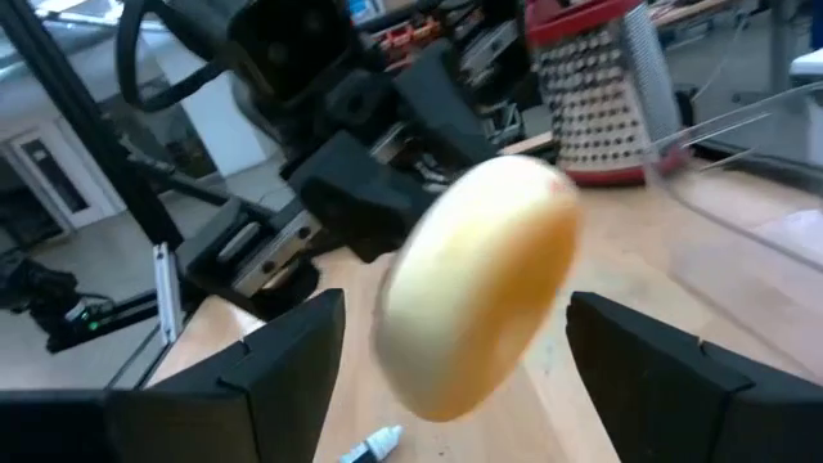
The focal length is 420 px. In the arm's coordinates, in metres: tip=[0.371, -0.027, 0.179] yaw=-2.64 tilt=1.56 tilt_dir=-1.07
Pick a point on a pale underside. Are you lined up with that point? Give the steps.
Pale underside: at (482, 283)
Where the gripper would land, going straight down: (454, 305)
Offset right in the picture ≈ 0.009 m
Offset up in the picture ≈ -0.013 m (measured in the arm's xy plane; from this camera angle, the point appears above the landing spot)
Picture right, in the arm's axes = (cos(yaw), sin(yaw)) = (cos(-2.64), sin(-2.64)) = (-0.877, -0.481)
Picture up, in the arm's axes = (-sin(yaw), cos(yaw)) = (0.481, -0.877)
Move = offset right × picture right + offset up × picture up = 0.009 × (-0.877, -0.481) + (-0.013) × (0.481, -0.877) = (-0.014, 0.007) m
New position = tip + move = (0.371, -0.027) + (-0.014, 0.007) = (0.357, -0.020) m
Length of the move = √((-0.014)² + 0.007²) = 0.016 m
Lined up (within 0.02 m)? 0.016 < 0.02, so yes
